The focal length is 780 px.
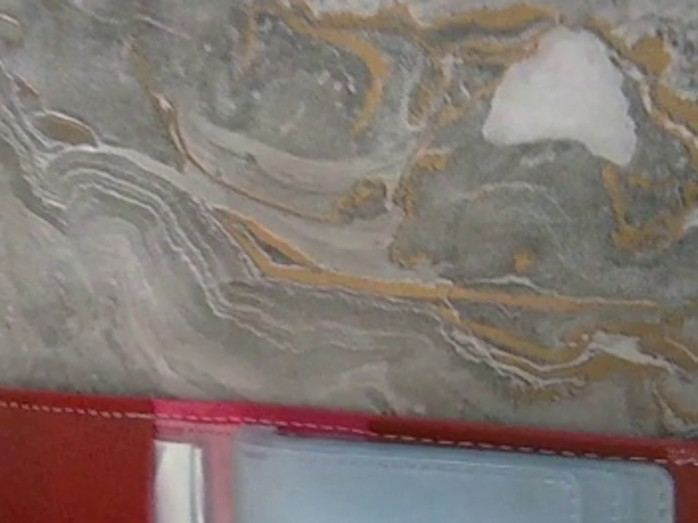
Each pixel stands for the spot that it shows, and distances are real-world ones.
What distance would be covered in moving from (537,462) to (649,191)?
4.3 centimetres

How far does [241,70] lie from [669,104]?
68 millimetres

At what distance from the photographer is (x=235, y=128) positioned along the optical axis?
13.9cm

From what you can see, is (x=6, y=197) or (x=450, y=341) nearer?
(x=450, y=341)

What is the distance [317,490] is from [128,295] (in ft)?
0.173

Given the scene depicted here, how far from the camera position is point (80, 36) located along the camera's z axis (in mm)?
151

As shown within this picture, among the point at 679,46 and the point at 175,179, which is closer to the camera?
the point at 679,46

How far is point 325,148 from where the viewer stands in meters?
0.133

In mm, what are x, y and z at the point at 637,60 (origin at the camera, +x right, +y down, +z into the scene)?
(40, -28, 115)

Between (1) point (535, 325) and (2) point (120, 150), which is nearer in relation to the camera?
(1) point (535, 325)

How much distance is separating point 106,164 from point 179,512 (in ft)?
0.226

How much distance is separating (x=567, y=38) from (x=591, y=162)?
0.059 feet

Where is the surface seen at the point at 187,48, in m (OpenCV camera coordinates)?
(-0.029, -0.039, 0.143)

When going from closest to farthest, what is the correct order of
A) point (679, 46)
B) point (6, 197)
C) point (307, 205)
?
point (679, 46) → point (307, 205) → point (6, 197)

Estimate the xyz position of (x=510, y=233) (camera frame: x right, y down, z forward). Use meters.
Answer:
(0.024, -0.004, 0.122)

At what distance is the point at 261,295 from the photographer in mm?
138

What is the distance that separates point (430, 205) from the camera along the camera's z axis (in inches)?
4.98

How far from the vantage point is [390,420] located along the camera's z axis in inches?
5.08

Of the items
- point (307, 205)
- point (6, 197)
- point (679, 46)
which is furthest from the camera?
point (6, 197)

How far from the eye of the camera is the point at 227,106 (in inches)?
5.50

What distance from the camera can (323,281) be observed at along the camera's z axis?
13.4 cm

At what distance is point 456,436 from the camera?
12.5cm

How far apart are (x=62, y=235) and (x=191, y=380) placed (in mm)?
42
